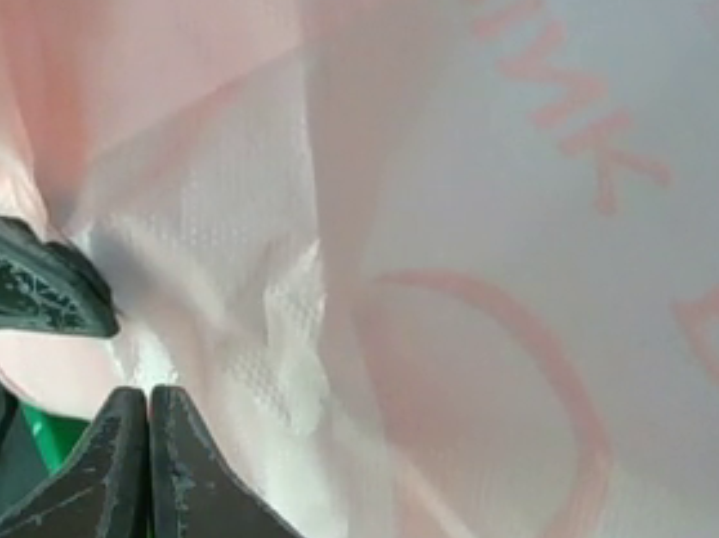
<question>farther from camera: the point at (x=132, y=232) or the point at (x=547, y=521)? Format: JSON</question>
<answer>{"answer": "point at (x=547, y=521)"}</answer>
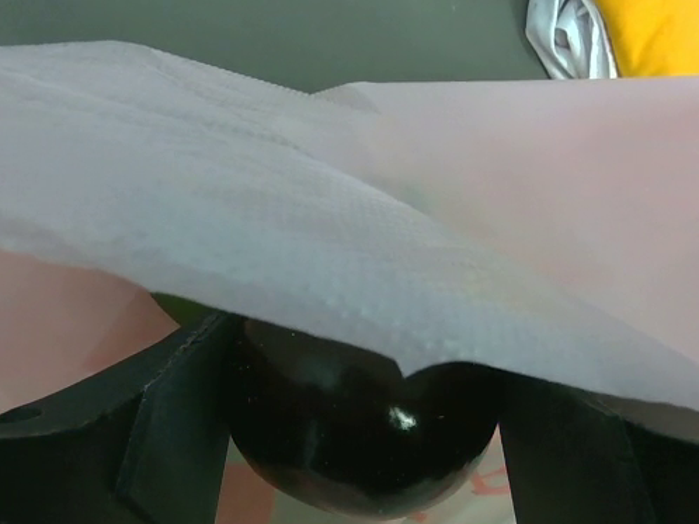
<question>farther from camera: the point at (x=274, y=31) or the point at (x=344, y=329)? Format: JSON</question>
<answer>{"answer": "point at (x=274, y=31)"}</answer>
